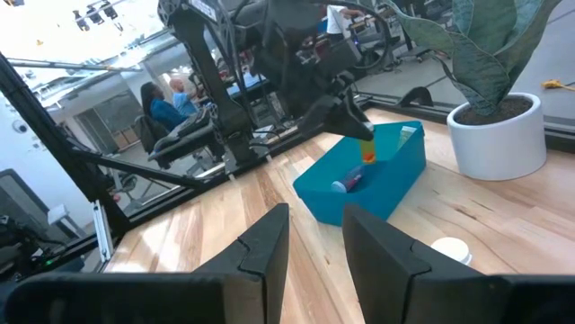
### On a round trip from its current spot to the white cap located at column 452, row 247 and back, does the gripper's return leg head left in the camera view?
yes

### Drag the teal basket located at column 390, row 175 horizontally toward the nearest side edge of the frame. Which of its sides is at the back, right or left?
left

### Pushed sideways the short way to the frame's border, which border does the white cap located at column 452, row 247 hit, left or right?
right

